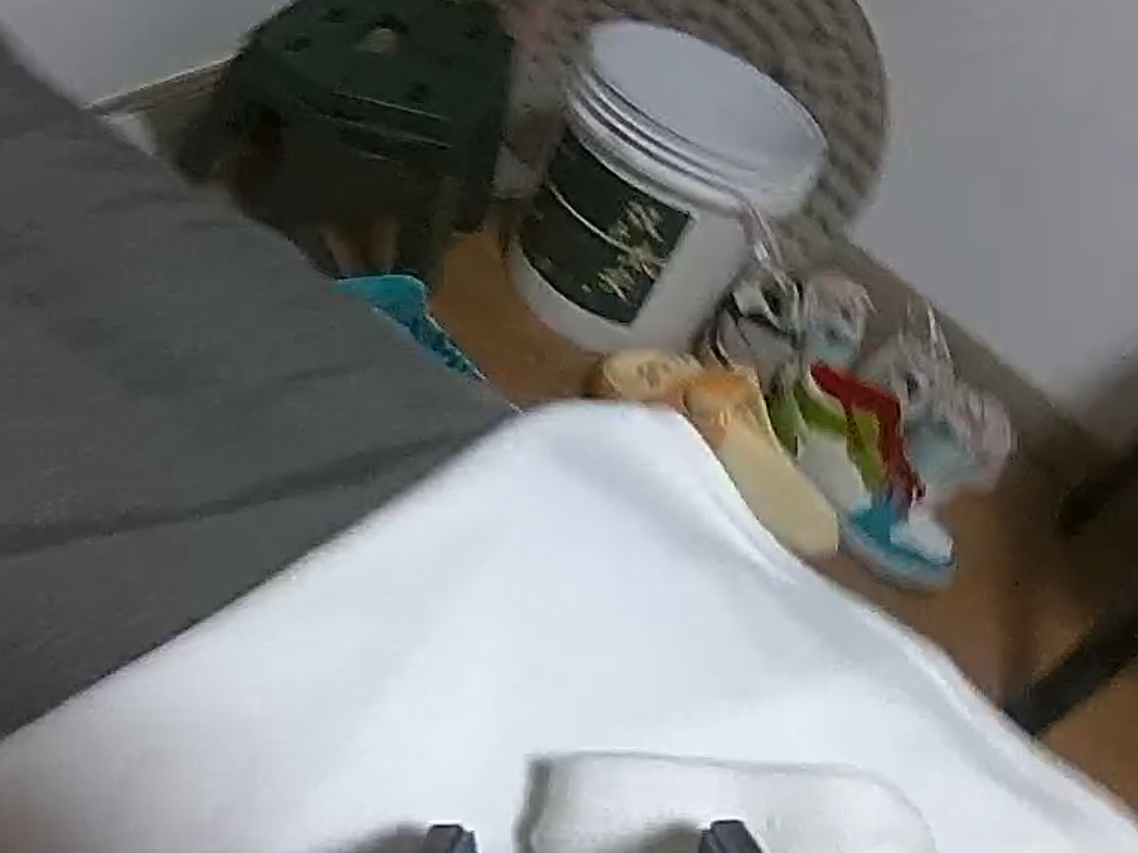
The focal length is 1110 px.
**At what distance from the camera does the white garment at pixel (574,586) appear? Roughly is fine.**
The white garment at pixel (574,586) sits about 22 centimetres away.

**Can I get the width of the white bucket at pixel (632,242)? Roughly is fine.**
It's about 20 centimetres across.

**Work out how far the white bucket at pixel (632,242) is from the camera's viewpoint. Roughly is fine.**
Roughly 99 centimetres from the viewpoint.

